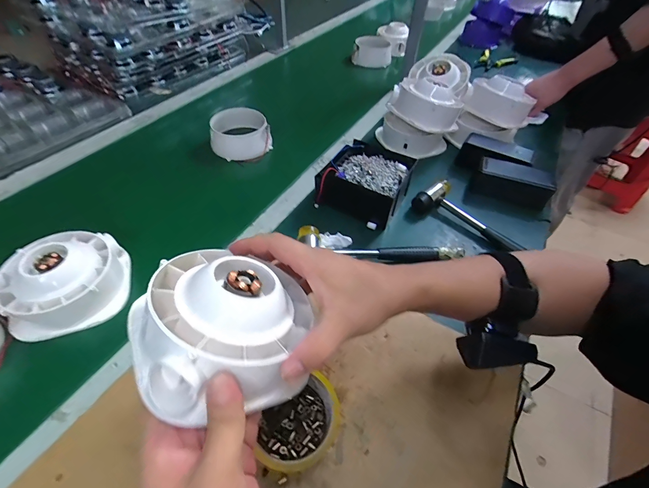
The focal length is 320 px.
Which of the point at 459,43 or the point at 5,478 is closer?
the point at 5,478

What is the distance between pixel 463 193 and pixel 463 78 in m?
0.32

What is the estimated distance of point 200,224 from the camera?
0.93 m

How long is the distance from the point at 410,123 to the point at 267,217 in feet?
1.12

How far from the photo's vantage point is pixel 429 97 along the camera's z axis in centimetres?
61.9

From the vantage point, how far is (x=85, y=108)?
71.1 cm

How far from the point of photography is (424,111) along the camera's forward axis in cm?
60.2

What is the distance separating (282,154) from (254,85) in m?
0.25

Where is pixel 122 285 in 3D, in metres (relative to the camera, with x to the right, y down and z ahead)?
(-0.289, 0.059, 0.452)

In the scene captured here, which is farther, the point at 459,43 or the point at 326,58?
the point at 459,43

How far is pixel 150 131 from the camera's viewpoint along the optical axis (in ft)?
2.58

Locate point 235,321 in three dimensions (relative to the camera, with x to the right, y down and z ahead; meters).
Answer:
(-0.062, 0.054, 0.218)

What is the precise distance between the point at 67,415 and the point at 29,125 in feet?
2.06

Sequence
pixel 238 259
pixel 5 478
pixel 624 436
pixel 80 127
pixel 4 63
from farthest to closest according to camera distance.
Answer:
pixel 4 63 > pixel 80 127 > pixel 624 436 > pixel 5 478 > pixel 238 259

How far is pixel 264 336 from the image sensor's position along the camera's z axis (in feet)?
0.75

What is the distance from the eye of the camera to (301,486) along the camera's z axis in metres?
0.30

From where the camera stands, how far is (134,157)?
784mm

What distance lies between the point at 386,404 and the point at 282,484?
0.13 metres

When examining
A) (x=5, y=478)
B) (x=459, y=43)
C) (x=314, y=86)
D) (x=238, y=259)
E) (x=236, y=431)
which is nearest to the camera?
(x=236, y=431)

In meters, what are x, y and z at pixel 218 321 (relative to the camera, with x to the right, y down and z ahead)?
(-0.073, 0.053, 0.216)

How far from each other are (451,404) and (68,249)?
1.660 ft

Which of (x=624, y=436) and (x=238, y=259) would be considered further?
(x=624, y=436)

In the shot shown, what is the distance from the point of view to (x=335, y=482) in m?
0.30
